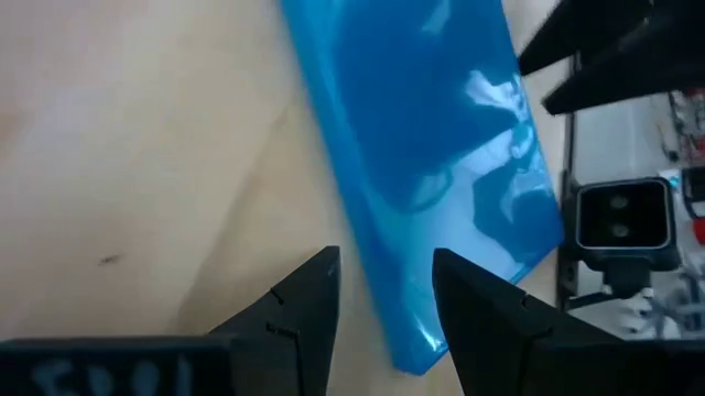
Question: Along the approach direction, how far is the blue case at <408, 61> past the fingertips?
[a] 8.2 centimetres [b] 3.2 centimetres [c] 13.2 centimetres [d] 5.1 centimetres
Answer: [d] 5.1 centimetres

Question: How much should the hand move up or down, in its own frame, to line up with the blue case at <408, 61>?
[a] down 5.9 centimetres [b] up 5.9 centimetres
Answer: [b] up 5.9 centimetres

